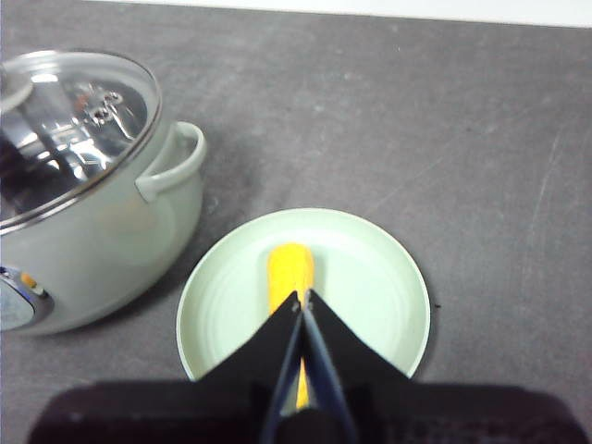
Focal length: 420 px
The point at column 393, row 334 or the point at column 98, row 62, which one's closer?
The point at column 393, row 334 is closest.
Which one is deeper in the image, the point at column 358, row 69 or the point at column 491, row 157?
The point at column 358, row 69 is further.
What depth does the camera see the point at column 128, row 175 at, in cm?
It's roughly 30.0 centimeters from the lens.
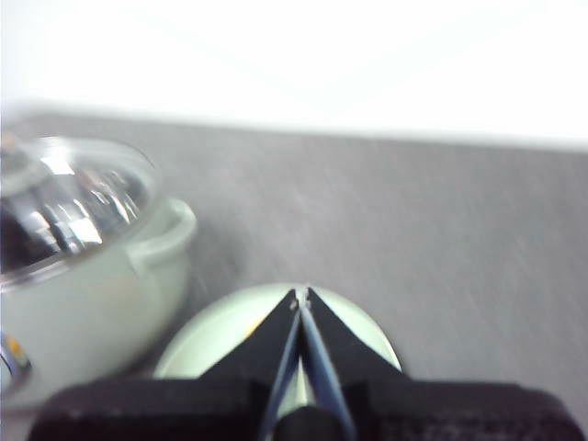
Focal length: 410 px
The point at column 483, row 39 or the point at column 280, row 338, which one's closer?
The point at column 280, row 338 is closest.
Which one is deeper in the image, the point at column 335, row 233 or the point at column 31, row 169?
The point at column 335, row 233 is further.
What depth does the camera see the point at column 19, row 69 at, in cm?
It's roughly 98.3 centimeters from the lens.
